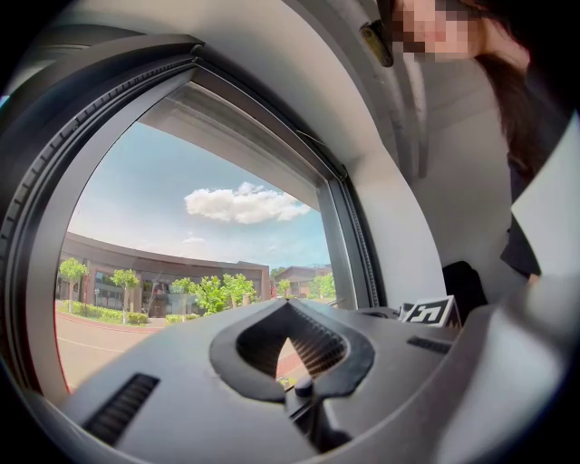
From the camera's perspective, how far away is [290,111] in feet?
1.454

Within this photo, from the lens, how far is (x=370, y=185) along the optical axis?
0.622m

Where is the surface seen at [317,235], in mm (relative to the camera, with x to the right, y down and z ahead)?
(146, 16, 653)

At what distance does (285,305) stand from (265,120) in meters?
0.550

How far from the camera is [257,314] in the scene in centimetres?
7.6

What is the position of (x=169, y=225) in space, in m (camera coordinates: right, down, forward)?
(-0.295, -0.017, 0.274)

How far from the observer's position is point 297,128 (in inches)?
16.43

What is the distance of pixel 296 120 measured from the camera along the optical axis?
40.8 centimetres

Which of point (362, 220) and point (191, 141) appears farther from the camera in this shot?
point (362, 220)

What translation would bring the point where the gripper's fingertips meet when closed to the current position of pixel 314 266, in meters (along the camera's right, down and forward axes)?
(0.114, 0.104, 0.482)

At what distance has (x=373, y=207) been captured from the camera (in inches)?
23.40

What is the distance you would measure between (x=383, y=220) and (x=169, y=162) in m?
0.829

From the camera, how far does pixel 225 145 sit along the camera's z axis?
0.406 m

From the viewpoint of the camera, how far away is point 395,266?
47.9 cm

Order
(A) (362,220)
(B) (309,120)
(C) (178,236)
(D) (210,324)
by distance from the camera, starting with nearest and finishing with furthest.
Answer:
(D) (210,324), (C) (178,236), (B) (309,120), (A) (362,220)

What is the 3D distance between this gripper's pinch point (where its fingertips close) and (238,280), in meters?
0.317

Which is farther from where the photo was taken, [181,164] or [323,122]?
[323,122]

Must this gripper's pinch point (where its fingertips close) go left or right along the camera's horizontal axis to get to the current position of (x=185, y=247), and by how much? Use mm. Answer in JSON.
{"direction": "left", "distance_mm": 268}

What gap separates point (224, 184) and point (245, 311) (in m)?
0.418

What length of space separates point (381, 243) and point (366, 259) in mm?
111

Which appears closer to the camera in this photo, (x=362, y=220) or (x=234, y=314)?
(x=234, y=314)

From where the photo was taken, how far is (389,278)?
486 millimetres

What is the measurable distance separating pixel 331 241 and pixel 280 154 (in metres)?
0.479

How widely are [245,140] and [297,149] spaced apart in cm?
22.0

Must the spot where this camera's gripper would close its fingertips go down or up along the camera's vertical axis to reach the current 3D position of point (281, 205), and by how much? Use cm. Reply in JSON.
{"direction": "up", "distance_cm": 16.2}

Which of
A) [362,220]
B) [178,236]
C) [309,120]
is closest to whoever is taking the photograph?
[178,236]

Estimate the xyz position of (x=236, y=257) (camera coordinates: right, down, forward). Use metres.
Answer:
(-0.152, 0.078, 0.390)
